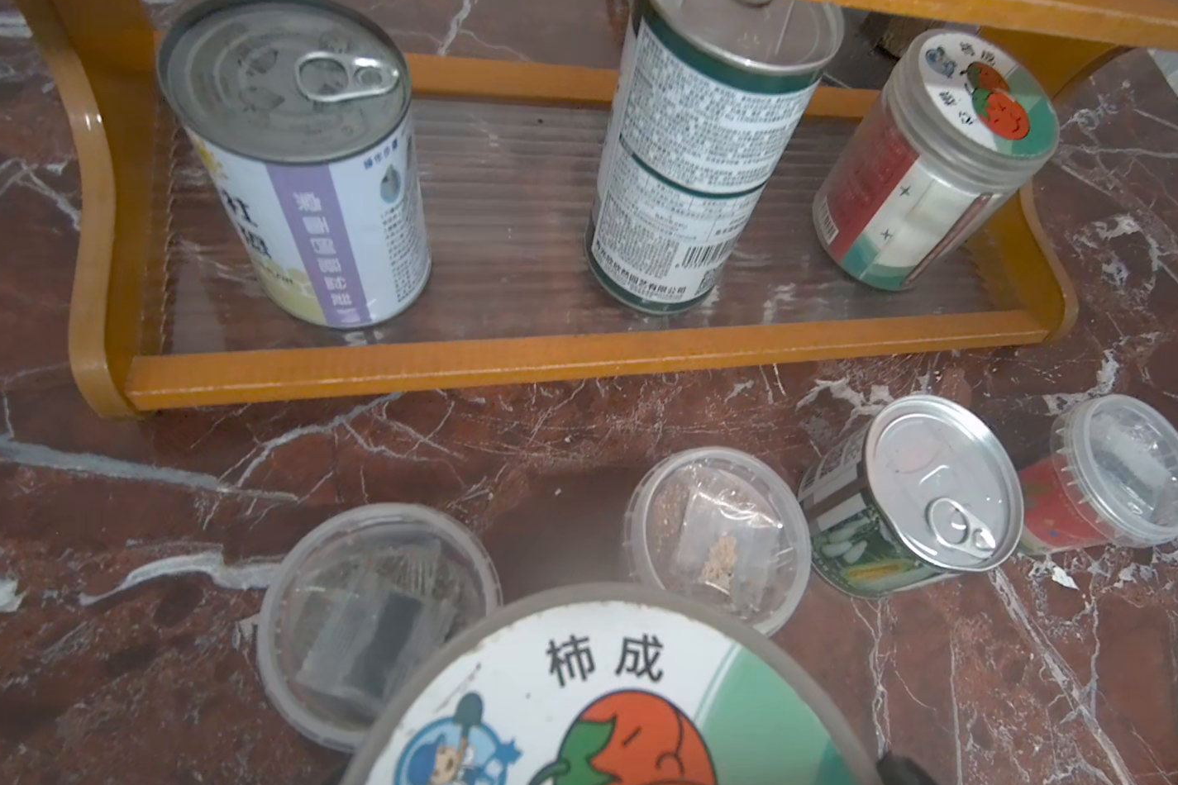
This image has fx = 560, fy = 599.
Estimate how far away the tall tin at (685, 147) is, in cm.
22.3
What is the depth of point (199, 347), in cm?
24.4
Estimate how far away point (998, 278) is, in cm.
36.7
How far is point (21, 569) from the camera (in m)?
0.204
